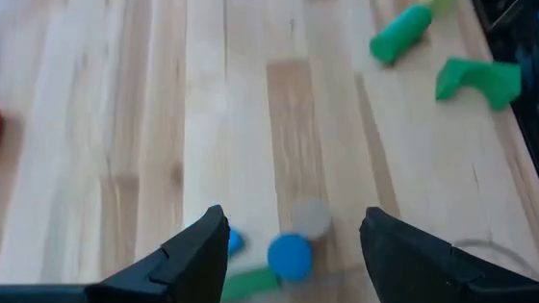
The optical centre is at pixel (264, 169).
> Could you estimate how far the green bar is from the gripper's fingertips in each direction? Please give signed x, y, z in inches, where the axes are x right, y down, z forward.
(-1.0, 2.7, 5.4)
